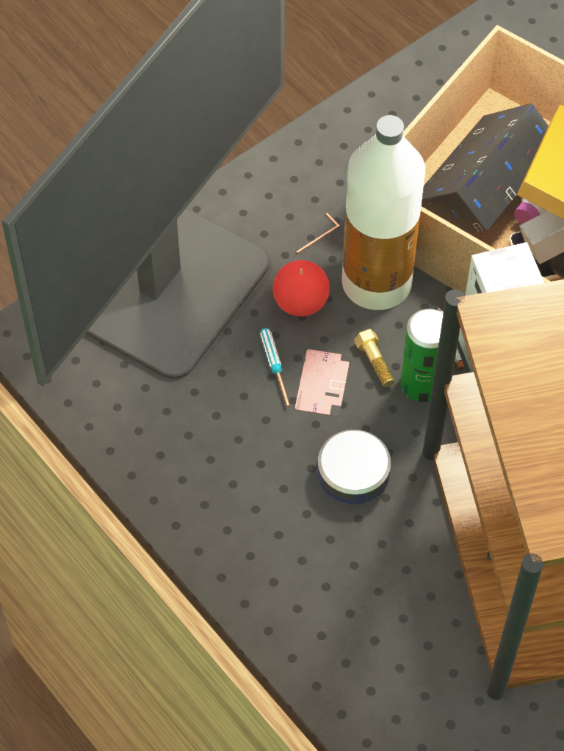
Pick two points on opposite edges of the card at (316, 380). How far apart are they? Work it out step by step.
True size ≈ 5.3 cm
Edge pixels: (301, 378), (344, 386)
Apparent size = √((344 − 301)² + (386 − 378)²) = 44 px
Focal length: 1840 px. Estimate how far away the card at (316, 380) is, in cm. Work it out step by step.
Distance from the camera = focal length × true size ÷ apparent size = 1840 × 5.3 ÷ 44 = 221.6 cm
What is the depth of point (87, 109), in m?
3.636
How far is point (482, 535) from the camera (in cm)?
211.1
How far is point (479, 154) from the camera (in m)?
2.281
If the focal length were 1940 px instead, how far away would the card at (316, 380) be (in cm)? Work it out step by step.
Distance from the camera = focal length × true size ÷ apparent size = 1940 × 5.3 ÷ 44 = 233.7 cm
